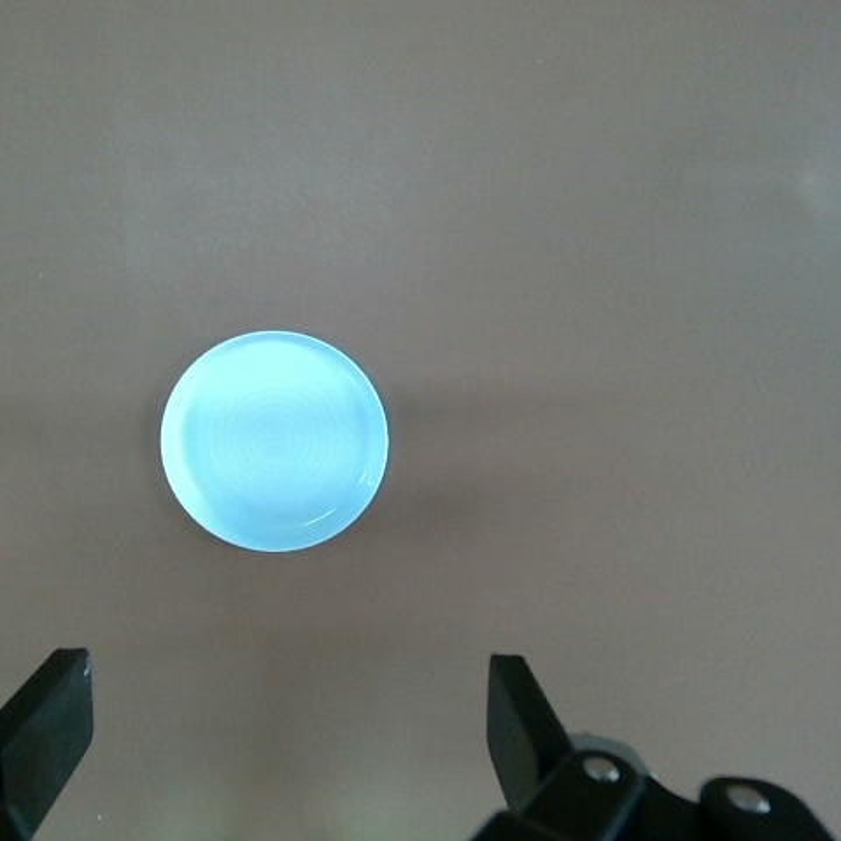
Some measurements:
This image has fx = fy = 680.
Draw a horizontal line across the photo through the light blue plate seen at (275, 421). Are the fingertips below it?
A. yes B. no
A
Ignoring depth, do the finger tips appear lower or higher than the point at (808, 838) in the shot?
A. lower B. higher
B
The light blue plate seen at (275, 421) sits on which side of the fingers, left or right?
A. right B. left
B
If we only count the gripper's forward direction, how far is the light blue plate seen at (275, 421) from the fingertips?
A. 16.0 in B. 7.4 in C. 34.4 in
A
